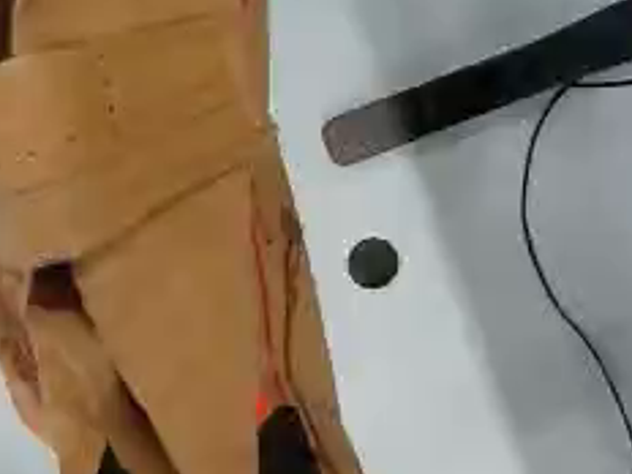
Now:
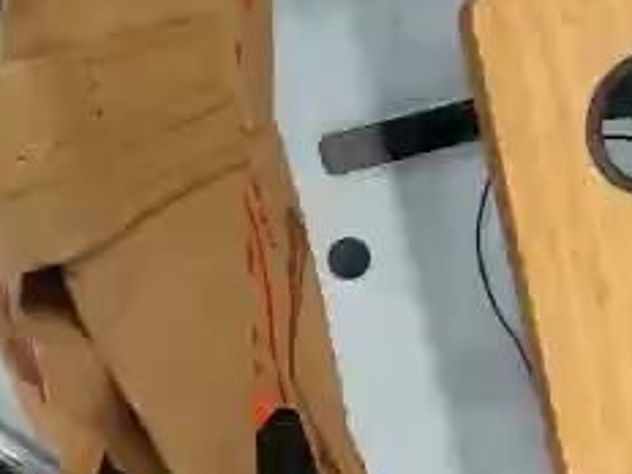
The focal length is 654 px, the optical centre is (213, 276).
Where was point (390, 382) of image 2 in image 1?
[440, 406]
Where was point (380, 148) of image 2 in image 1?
[394, 127]
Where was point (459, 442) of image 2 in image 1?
[530, 468]
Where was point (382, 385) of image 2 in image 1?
[431, 410]
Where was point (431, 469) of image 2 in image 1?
out of view
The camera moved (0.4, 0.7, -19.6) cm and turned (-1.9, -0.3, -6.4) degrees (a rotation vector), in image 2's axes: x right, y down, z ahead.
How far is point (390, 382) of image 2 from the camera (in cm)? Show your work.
Match in image 1: (440, 406)
Lens distortion: small
Without the rotation = (440, 406) rotated by (1.9, 0.3, 6.4) degrees = (428, 408)
Disparity in x = 428 − 390 = 38 px
Pixels from centre = 428 − 213 = 215 px
Depth = (focal length × move right − pixels from centre × move ahead) ÷ disparity = (654 × 0.4 − 215 × (-19.6)) ÷ 38 = (261.6 − (-4214)) ÷ 38 = 4475.6 ÷ 38 = 117.8 cm
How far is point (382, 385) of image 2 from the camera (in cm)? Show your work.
Match in image 1: (431, 410)
Lens distortion: small
Without the rotation = (431, 410) rotated by (1.9, 0.3, 6.4) degrees = (418, 411)
Disparity in x = 418 − 382 = 36 px
Pixels from centre = 418 − 213 = 205 px
Depth = (focal length × move right − pixels from centre × move ahead) ÷ disparity = (654 × 0.4 − 205 × (-19.6)) ÷ 36 = (261.6 − (-4018)) ÷ 36 = 4279.6 ÷ 36 = 118.9 cm
